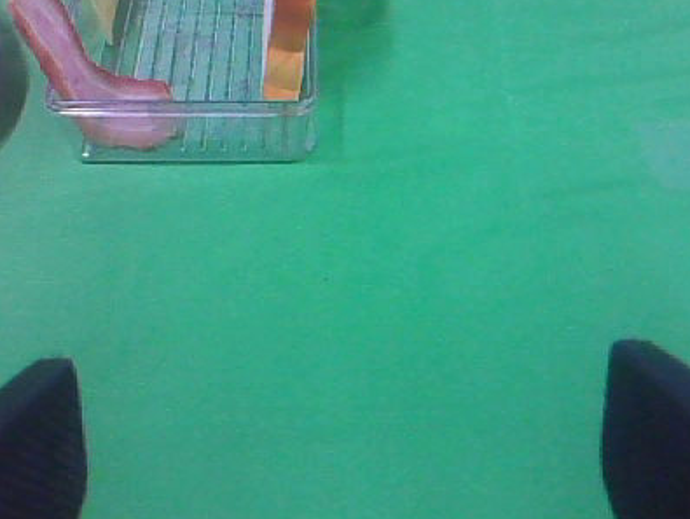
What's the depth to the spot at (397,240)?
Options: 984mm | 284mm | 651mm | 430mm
430mm
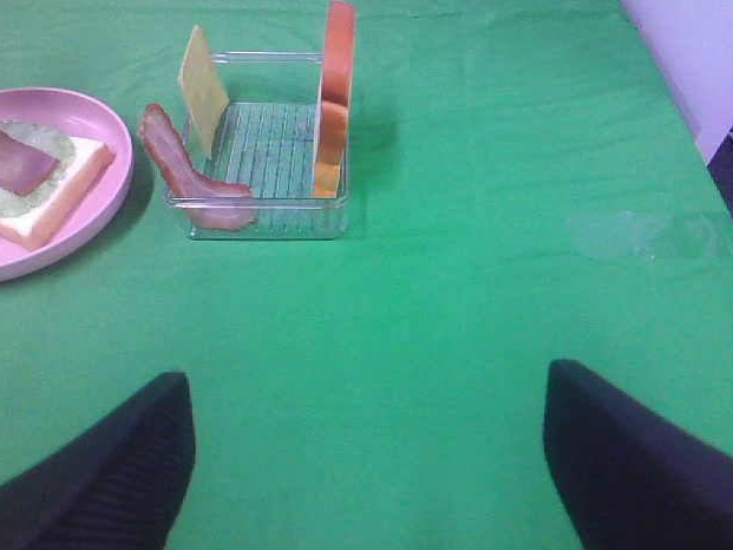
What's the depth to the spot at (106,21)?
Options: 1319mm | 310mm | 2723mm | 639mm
639mm
